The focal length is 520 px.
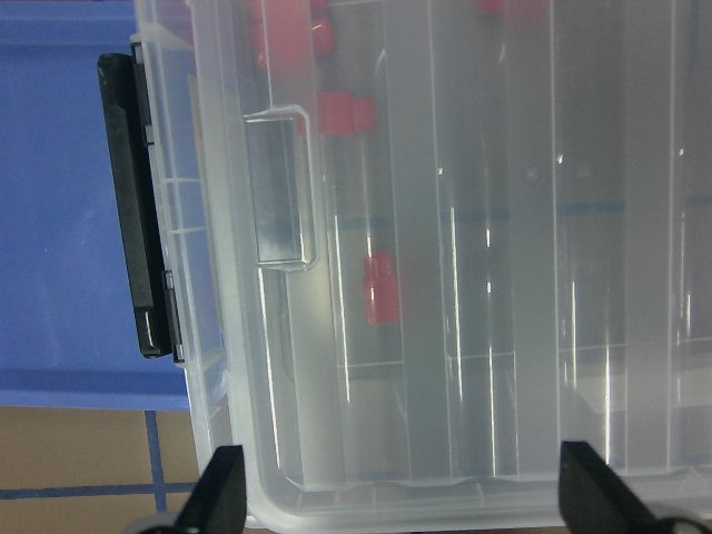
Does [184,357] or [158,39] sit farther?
[184,357]

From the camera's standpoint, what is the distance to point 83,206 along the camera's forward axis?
0.443 meters

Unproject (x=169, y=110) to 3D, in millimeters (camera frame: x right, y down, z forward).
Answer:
(-100, -84, 274)

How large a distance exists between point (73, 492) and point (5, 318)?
0.174 meters

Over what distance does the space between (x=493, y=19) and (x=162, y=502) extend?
51.4 centimetres

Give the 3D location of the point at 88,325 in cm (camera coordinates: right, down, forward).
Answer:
(-24.0, 5.0, 45.8)

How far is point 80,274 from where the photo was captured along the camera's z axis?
45.1 cm

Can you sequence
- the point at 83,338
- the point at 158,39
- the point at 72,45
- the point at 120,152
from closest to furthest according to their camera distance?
the point at 158,39 → the point at 120,152 → the point at 72,45 → the point at 83,338

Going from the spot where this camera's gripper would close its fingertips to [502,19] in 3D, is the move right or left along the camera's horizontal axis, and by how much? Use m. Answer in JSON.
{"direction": "right", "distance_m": 0.103}

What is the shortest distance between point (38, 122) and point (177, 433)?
0.969 feet

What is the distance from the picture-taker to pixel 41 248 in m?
0.450

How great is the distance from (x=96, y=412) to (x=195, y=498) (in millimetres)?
414

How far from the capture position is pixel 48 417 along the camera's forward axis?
0.471m

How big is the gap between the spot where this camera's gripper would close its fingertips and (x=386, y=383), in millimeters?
301

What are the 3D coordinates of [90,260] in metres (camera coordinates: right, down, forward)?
(-0.234, -0.007, 0.449)

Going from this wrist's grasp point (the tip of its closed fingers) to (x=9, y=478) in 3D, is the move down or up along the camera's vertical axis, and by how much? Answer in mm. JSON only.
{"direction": "down", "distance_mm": 140}

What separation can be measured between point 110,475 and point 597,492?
0.479 metres

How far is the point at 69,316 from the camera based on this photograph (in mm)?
457

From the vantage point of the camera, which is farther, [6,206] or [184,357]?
[6,206]

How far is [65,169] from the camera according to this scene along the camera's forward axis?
1.442 ft

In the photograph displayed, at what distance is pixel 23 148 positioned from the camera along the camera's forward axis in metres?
0.438

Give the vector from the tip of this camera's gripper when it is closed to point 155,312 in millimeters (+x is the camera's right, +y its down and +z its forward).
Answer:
(-132, -32, 143)

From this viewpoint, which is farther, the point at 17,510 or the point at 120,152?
the point at 17,510

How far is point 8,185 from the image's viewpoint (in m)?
0.443

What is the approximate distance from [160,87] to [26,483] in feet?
1.377

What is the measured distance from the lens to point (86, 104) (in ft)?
1.415

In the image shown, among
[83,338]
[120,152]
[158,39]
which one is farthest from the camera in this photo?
[83,338]
